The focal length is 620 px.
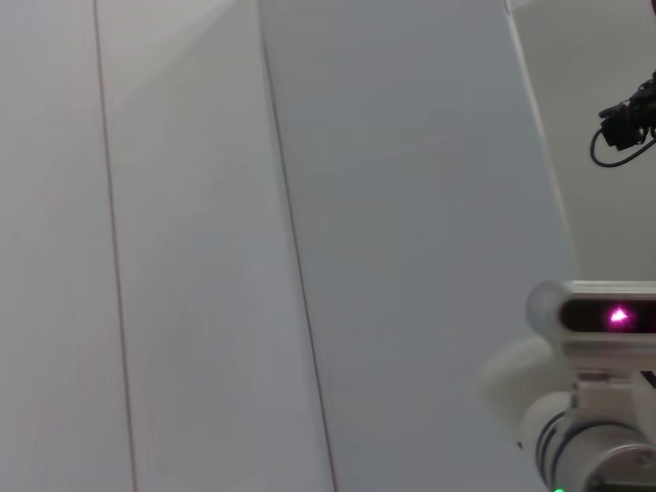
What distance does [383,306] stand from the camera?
0.919m

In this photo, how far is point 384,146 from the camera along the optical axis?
3.128 feet

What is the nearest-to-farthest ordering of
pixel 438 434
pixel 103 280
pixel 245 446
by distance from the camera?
pixel 103 280 < pixel 245 446 < pixel 438 434

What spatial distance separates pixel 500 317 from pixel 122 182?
0.515 metres

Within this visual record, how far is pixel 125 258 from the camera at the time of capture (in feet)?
2.115

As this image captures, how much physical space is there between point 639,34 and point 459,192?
1.293 m

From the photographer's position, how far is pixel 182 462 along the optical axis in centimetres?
64.7

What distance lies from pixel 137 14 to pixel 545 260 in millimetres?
607

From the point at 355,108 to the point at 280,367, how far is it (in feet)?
1.373

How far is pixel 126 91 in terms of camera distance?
714 mm

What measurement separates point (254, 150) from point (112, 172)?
0.325m

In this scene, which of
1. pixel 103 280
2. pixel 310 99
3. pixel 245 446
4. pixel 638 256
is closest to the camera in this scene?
pixel 103 280

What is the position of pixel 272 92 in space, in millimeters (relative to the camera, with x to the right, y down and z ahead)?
(-82, -261, 1044)

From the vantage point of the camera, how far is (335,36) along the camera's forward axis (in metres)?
1.009

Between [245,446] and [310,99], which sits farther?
[310,99]

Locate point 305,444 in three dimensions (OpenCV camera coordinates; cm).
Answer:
(-2.1, 27.2, 87.3)

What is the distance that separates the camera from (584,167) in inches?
71.91

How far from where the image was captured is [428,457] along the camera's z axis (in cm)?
86.1

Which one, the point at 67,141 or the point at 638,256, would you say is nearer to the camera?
the point at 67,141

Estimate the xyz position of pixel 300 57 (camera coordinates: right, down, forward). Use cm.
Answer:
(-3.3, -31.6, 103.3)

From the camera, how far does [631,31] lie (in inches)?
72.11

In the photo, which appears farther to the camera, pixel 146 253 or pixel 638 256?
pixel 638 256

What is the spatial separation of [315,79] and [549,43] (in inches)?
47.30
